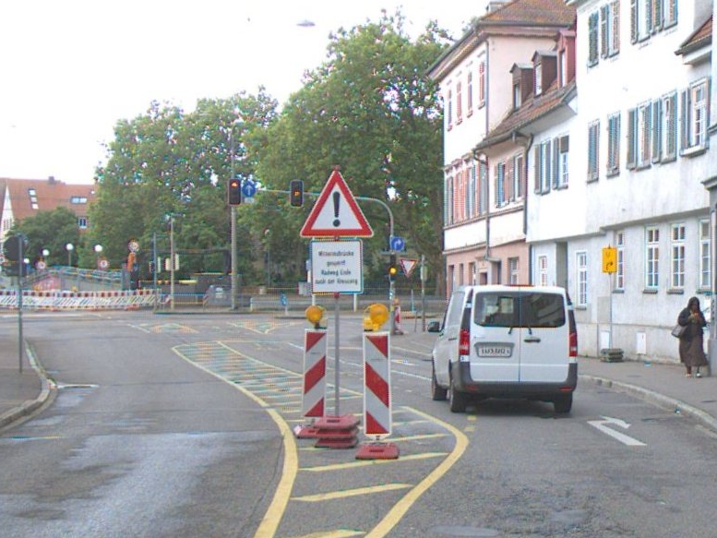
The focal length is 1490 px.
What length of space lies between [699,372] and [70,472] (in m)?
18.2

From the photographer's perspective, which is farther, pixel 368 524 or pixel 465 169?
pixel 465 169

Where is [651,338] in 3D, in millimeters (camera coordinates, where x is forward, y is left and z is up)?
(38094, -7568, -1693)

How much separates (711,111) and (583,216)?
13.5 m

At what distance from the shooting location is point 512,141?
5132cm

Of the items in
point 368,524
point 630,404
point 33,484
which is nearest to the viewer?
point 368,524

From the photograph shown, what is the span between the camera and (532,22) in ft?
183

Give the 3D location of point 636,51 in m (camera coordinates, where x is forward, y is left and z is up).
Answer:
(39.29, -7.36, 5.56)

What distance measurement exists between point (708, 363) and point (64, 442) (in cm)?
1579

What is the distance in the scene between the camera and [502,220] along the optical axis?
5422 centimetres

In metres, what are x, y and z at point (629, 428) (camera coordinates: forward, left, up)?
(19.95, -3.67, -2.06)

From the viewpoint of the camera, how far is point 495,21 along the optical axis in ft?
183

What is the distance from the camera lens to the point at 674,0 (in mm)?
36699

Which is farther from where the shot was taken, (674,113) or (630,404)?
(674,113)

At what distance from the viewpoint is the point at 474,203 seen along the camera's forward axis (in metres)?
60.3

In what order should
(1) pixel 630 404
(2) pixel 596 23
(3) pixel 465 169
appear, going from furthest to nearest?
(3) pixel 465 169 → (2) pixel 596 23 → (1) pixel 630 404

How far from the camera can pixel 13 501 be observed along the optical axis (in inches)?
506

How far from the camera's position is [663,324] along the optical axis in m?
37.5

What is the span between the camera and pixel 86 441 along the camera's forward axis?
19.1m

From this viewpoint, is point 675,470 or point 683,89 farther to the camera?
point 683,89

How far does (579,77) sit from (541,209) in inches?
227

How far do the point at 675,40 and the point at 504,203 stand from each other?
60.4ft

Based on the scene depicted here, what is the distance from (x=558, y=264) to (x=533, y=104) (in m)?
7.38
